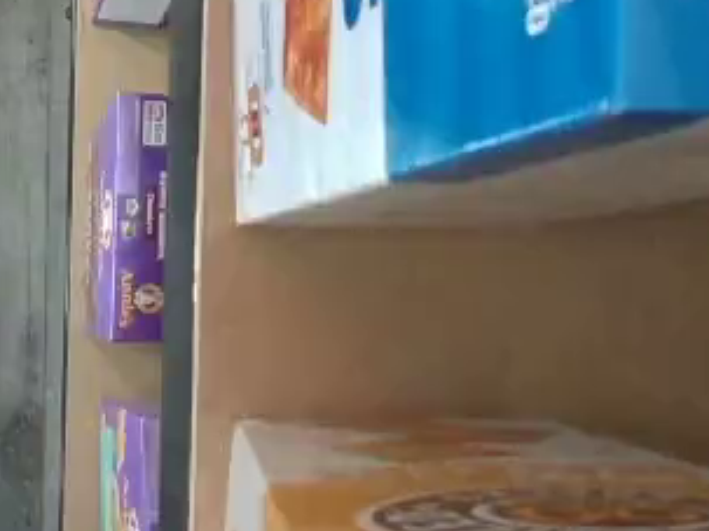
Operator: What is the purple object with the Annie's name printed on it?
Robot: A cardboard box
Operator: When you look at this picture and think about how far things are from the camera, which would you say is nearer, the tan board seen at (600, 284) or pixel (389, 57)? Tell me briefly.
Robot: Pixel (389, 57) is nearer.
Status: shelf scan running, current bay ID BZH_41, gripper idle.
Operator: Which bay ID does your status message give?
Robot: The current bay ID is BZH_41.
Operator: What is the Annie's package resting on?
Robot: A tan shelf
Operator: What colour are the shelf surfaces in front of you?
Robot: The shelf surfaces are tan.
